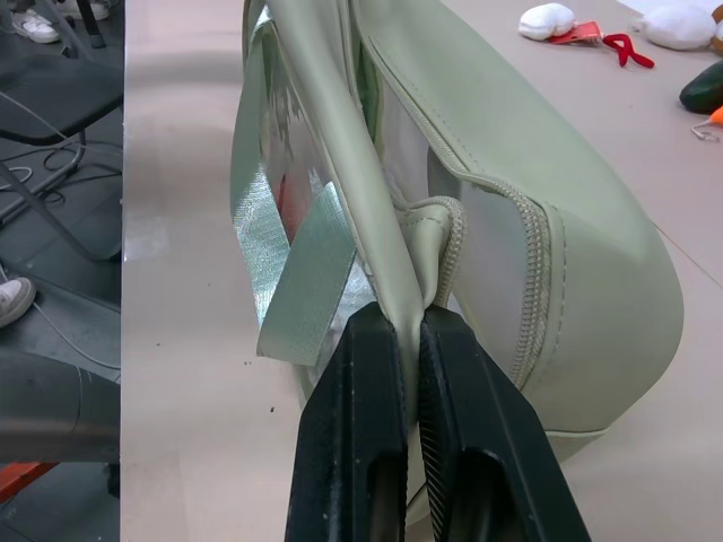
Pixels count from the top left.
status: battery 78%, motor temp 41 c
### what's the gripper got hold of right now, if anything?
it's pinching the edge of a pale green bag.

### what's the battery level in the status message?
78%

### How much distance separates the camera from the pale strap near 339,171? Answer in mm. Roughly is fine. Tell me briefly.
Roughly 95 millimeters.

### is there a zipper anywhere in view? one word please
yes

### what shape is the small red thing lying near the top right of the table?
it's a thin, bent piece that splits into a forked shape at one end.

### Need to know the nearer one: the surface at 623,40 or the surface at 93,405. Tell me briefly.
the surface at 93,405

### What is the Euclidean distance between the surface at 185,229 and the pale strap near 339,171? Answer in mm. Roughly is fine. Tell me briefly.
It's about 238 millimeters.

